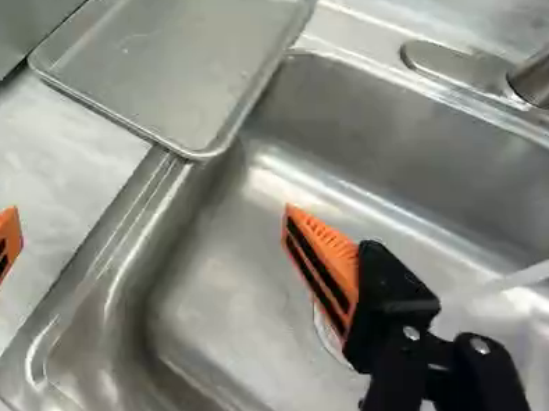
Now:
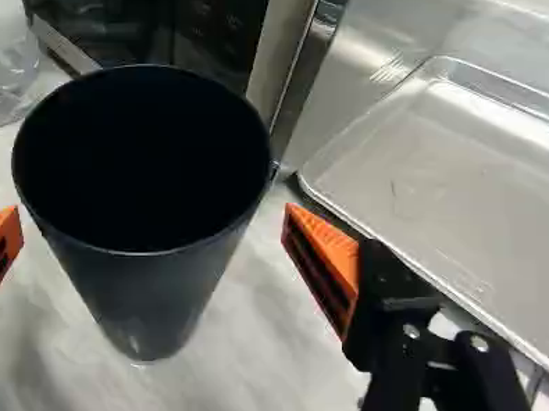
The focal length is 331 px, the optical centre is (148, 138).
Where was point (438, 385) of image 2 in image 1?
on the gripper
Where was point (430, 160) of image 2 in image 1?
[149, 24]
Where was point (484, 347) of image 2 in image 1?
on the gripper
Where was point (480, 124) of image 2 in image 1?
out of view
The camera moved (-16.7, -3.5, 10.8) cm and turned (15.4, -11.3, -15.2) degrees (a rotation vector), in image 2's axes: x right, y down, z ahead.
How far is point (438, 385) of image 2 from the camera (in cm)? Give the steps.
Same point in image 1: it moves with the camera, so can't triangulate
Depth ~ 9.9 cm
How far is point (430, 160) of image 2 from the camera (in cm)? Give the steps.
Same point in image 1: (149, 24)
Lens distortion: small
With the camera's turn undone = (149, 24) rotated by (-15.4, 11.3, 15.2) degrees = (231, 127)
Parallax in x = 231 - 430 = -199 px
Pixels from centre = 231 - 148 = 83 px
Depth = (focal length * move right - pixels from centre * move ahead) / parallax = (331 * (-16.7) - 83 * 10.8) / (-199) = (-5527.7 - 896.4) / (-199) = -6424.1 / (-199) = 32.3 cm
